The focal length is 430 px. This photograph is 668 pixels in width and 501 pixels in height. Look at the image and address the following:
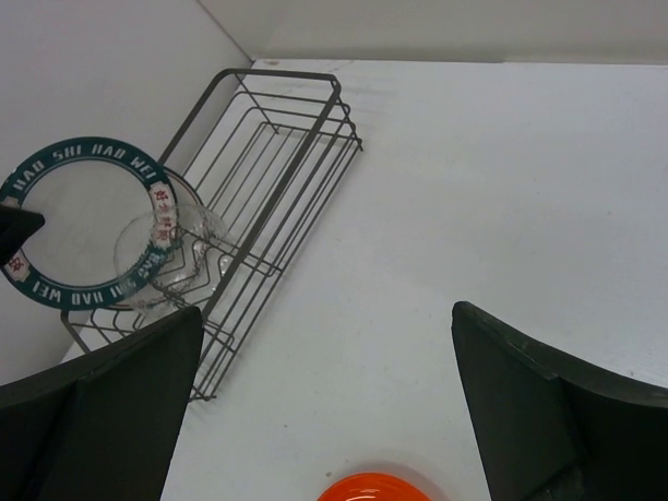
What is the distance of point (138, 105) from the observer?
0.737 metres

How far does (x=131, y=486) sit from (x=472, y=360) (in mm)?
93

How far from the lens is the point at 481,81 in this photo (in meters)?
0.507

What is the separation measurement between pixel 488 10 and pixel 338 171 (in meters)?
0.247

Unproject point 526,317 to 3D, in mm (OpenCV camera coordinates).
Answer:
(166, 57, 367)

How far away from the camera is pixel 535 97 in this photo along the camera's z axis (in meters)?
0.459

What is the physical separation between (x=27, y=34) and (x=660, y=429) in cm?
79.6

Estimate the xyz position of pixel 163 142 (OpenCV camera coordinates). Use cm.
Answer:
(-30.9, -19.5, 78.5)

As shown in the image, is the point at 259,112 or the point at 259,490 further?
the point at 259,112

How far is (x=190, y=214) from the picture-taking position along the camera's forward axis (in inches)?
21.60

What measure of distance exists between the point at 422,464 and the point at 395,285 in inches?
6.72

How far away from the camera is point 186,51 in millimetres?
770

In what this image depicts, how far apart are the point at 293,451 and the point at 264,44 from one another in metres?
0.668

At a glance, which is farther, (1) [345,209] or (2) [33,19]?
(2) [33,19]

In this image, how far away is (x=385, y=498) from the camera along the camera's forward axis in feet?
1.159

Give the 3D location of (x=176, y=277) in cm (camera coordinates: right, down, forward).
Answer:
(-20.1, 3.5, 55.2)

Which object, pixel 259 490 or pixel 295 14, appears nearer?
pixel 259 490

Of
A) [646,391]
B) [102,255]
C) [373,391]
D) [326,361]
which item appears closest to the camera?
[646,391]

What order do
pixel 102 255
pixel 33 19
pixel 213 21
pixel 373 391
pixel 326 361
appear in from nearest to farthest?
pixel 373 391, pixel 326 361, pixel 102 255, pixel 33 19, pixel 213 21

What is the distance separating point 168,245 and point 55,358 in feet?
1.371

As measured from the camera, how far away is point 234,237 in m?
0.613

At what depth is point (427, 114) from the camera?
0.531 metres

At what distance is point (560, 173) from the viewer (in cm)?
40.8
